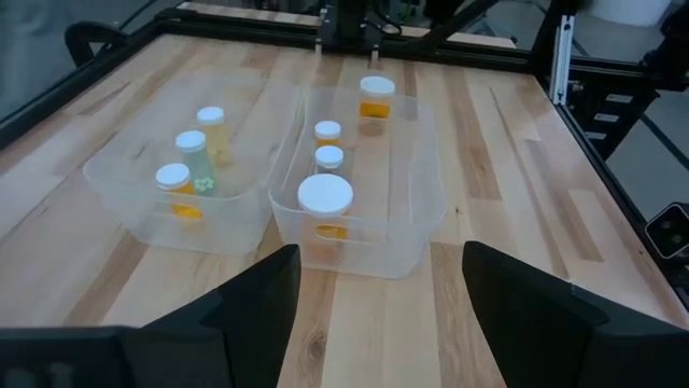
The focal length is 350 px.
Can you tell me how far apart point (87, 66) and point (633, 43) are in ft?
13.514

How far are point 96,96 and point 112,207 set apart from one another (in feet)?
1.016

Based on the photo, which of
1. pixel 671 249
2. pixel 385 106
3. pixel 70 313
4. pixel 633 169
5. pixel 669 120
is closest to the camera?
pixel 70 313

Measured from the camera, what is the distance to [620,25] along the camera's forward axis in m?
3.484

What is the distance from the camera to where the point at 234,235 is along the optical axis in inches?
11.71

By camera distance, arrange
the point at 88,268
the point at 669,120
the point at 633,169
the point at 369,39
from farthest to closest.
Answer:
the point at 669,120 > the point at 633,169 > the point at 369,39 > the point at 88,268

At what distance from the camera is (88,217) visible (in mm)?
339

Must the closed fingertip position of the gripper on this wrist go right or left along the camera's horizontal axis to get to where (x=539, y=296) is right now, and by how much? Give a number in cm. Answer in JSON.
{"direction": "right", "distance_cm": 2.8}

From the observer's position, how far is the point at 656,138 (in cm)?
213.8

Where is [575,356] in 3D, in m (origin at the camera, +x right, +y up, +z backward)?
(0.039, -0.027, -0.059)

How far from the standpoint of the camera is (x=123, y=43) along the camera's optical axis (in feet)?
1.910

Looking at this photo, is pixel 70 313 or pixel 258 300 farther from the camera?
pixel 70 313

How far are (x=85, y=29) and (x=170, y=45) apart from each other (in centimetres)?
12.6

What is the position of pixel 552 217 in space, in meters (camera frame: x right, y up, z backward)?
(0.230, -0.022, -0.388)

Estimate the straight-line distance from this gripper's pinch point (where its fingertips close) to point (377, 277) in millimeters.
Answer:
213

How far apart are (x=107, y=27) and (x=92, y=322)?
1.708ft

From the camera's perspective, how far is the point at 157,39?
65.2 centimetres

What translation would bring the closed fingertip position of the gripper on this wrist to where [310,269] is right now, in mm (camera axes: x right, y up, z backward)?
(-44, -46, -206)

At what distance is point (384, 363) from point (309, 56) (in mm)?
553

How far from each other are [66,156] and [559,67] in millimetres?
740

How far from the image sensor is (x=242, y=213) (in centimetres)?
28.0

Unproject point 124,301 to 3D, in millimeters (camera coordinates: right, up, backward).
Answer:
(-181, -84, -280)

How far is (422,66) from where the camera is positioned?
2.149ft

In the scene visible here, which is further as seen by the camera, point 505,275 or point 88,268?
point 88,268

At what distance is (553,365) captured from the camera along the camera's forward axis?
0.065 meters

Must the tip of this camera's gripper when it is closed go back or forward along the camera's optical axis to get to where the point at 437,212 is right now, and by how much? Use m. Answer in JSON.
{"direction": "forward", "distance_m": 0.165}

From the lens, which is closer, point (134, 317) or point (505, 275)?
point (505, 275)
